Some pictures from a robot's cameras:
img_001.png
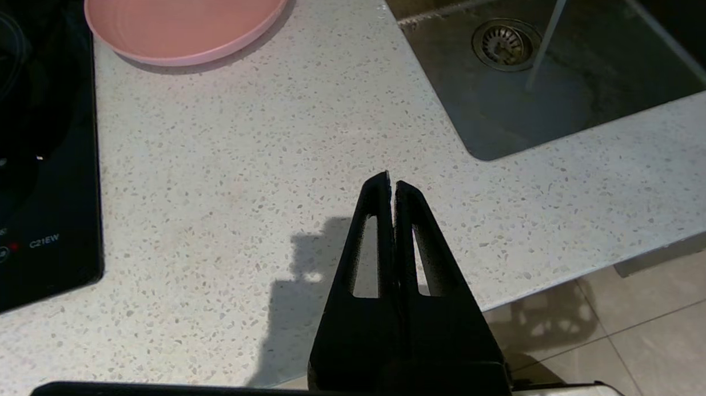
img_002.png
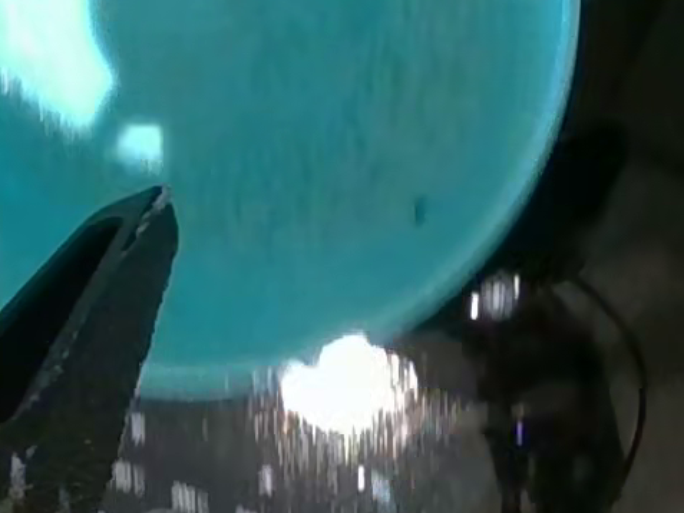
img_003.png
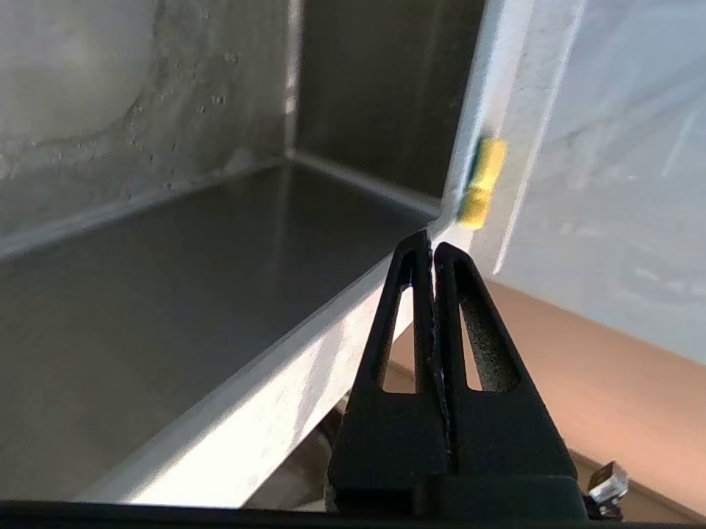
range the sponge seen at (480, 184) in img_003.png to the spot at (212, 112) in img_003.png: 288 millimeters
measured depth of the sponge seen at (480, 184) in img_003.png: 522 millimeters
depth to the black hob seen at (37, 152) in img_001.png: 307 millimeters
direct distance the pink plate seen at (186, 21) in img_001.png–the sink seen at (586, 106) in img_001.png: 560 millimeters
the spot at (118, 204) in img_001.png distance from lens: 293 millimeters
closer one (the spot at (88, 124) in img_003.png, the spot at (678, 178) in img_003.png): the spot at (88, 124) in img_003.png
